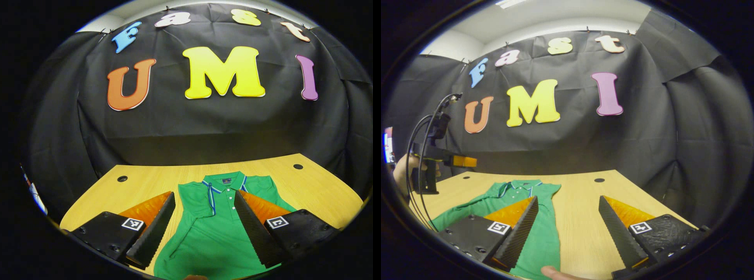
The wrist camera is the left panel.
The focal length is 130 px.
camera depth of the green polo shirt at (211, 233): 20 centimetres
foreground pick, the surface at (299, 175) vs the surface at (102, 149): the surface at (299, 175)
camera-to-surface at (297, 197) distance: 22 centimetres
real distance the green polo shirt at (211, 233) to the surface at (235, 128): 43 centimetres
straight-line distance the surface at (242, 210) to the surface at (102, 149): 78 centimetres
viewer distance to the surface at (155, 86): 50 centimetres
